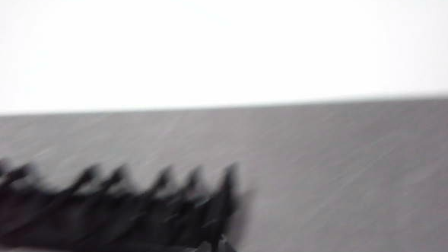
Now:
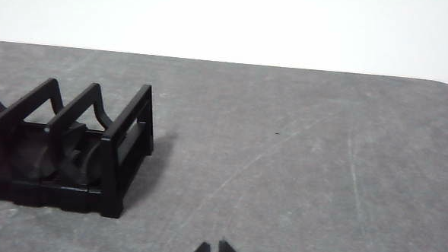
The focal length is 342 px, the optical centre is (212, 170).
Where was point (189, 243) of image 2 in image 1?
out of view
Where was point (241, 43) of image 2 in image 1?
[302, 86]
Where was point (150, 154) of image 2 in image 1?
[236, 210]
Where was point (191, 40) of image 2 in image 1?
[257, 90]
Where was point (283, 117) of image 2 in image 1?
[343, 161]
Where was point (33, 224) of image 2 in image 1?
out of view
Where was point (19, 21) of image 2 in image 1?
[122, 94]
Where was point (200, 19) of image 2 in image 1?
[264, 73]
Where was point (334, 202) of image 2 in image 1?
[386, 245]
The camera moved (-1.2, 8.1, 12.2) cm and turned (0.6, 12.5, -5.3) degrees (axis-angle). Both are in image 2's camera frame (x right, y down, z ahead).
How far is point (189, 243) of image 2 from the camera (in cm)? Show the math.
Match in image 1: out of view, so can't triangulate
Depth by eye ≈ 28.0 cm
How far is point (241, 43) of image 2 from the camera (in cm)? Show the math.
Match in image 1: (302, 86)
Lens distortion: small
Without the rotation = (302, 86) rotated by (-0.6, -12.5, 5.3) degrees = (232, 98)
Parallax in y = 98 − 43 = 55 px
Pixels from centre = 98 − 170 = -72 px
Depth = (focal length × move down − pixels from centre × move ahead) / parallax = (342 × 8.1 − (-72) × 12.2) / 55 = (2770.2 − (-878.4)) / 55 = 3648.6 / 55 = 66.3 cm
